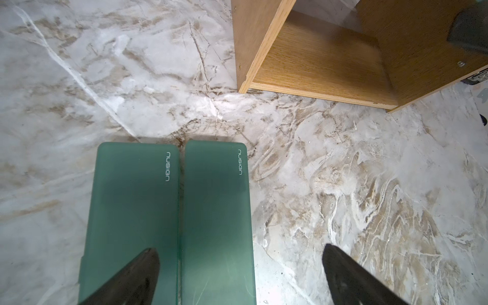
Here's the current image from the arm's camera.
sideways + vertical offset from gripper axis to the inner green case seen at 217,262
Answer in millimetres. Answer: left by 22 mm and down by 63 mm
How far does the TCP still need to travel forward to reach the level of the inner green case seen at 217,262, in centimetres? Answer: 3.9 cm
